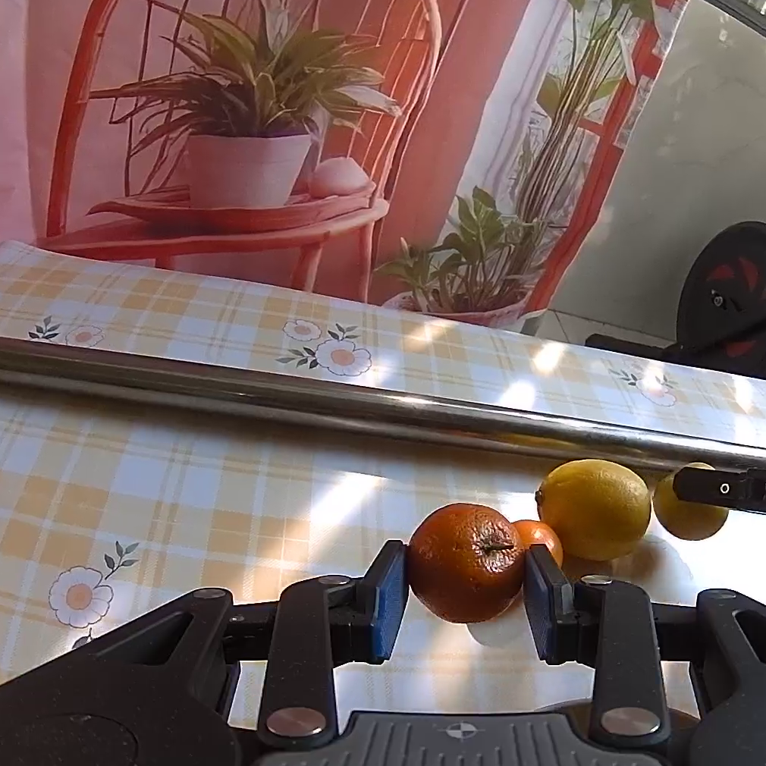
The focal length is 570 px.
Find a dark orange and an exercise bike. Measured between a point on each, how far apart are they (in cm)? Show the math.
Dark orange: at (466, 552), depth ~ 13.8 cm
Exercise bike: at (761, 299), depth ~ 118.2 cm
Offset across the image ~ 77.2 cm
Depth offset = 118.2 - 13.8 = 104.4 cm
Distance = sqrt(offset across the image**2 + depth offset**2) = sqrt(77.2**2 + 104.4**2) = 129.8 cm
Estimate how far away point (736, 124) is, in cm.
124.4
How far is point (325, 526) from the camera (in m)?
0.278
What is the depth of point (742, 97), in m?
1.192
